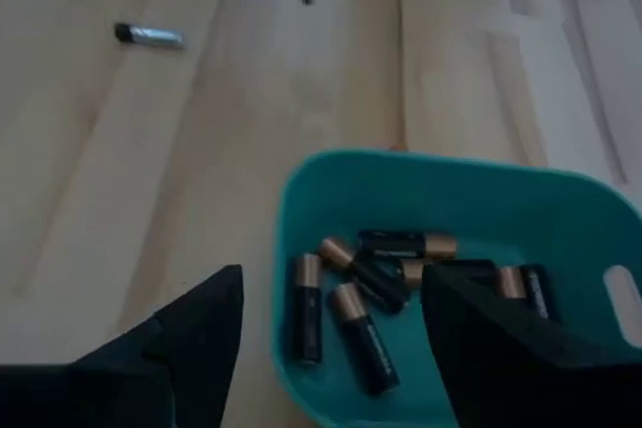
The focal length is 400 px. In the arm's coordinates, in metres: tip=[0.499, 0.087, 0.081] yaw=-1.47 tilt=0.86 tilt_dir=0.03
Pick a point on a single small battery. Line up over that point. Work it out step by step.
Single small battery: at (149, 36)
Going straight down, the gripper lands at: (297, 336)
Error right in the image ~ -0.095 m
Error up in the image ~ 0.188 m
Image right, in the arm's axes = (cos(yaw), sin(yaw)) = (cos(-1.47), sin(-1.47)) = (0.101, -0.995)
Image up, in the arm's axes = (-sin(yaw), cos(yaw)) = (0.995, 0.101)
Move = error right * image right + error up * image up = -0.095 * (0.101, -0.995) + 0.188 * (0.995, 0.101) = (0.177, 0.114) m
Target = tip + move = (0.499, 0.087) + (0.177, 0.114) = (0.676, 0.201) m
Distance to move = sqrt(0.177**2 + 0.114**2) = 0.211 m
Lined up before the move (within 0.02 m)? 0.211 >= 0.02, so no
